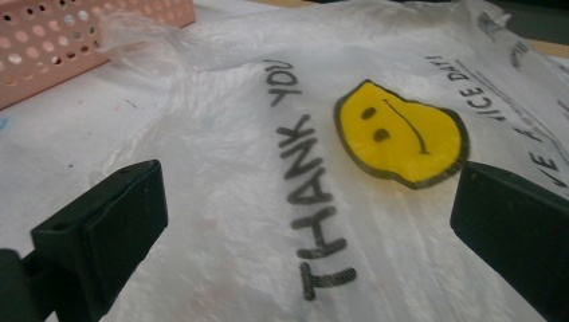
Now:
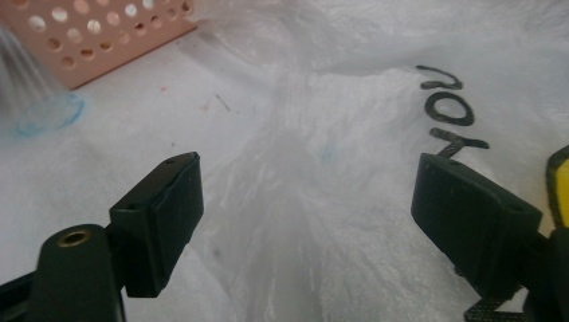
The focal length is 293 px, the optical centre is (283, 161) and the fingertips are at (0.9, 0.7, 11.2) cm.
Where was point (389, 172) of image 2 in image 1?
[243, 117]
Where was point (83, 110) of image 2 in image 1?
[8, 124]
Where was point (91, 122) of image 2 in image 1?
[17, 130]
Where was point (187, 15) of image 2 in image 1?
[97, 48]
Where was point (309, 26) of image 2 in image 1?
[192, 46]
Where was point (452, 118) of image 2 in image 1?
[282, 82]
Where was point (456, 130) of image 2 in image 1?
[285, 88]
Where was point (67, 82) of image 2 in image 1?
out of view
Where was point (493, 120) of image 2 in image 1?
[311, 82]
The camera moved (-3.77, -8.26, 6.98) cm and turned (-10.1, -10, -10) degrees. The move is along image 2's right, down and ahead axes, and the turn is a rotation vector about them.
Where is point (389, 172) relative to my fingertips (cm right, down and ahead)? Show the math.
Match in image 1: (243, 117)
Lens distortion: small
Corrected for the turn = (243, 117) rotated by (10.1, 10, 10) degrees = (307, 61)
Parallax in y = 61 - 172 = -111 px
Pixels from centre = 61 - 161 = -100 px
Depth = (focal length * move down - pixels from centre * move ahead) / parallax = (293 * (-8.26) - (-100) * 6.98) / (-111) = (-2420.18 - (-698)) / (-111) = -1722.18 / (-111) = 15.5 cm
Right of the camera = (x - centre x) * depth / focal length = (389 - 283) * 15.5 / 293 = 5.6 cm
Down from the camera = (y - centre y) * depth / focal length = (172 - 161) * 15.5 / 293 = 0.6 cm
From the fingertips = (right, down, depth) - fingertips = (5.6, 0.6, 15.5) - (0.9, 0.7, 11.2) = (4.7, -0.1, 4.3) cm
Is that point where the fingertips would close? no
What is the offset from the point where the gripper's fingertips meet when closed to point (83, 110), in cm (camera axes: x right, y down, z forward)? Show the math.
Match in image 1: (8, 124)
Lens distortion: small
Corrected for the turn = (8, 124) rotated by (10.1, 10, 10) degrees = (94, 39)
Parallax in y = 39 - 110 = -71 px
Pixels from centre = 39 - 161 = -122 px
Depth = (focal length * move down - pixels from centre * move ahead) / parallax = (293 * (-8.26) - (-122) * 6.98) / (-71) = (-2420.18 - (-851.56)) / (-71) = -1568.62 / (-71) = 22.1 cm
Right of the camera ~ -15.3 cm
Down from the camera ~ -3.8 cm
From the fingertips = (right, down, depth) - fingertips = (-15.3, -3.8, 22.1) - (0.9, 0.7, 11.2) = (-16.2, -4.5, 10.9) cm
Is that point where the fingertips would close? no
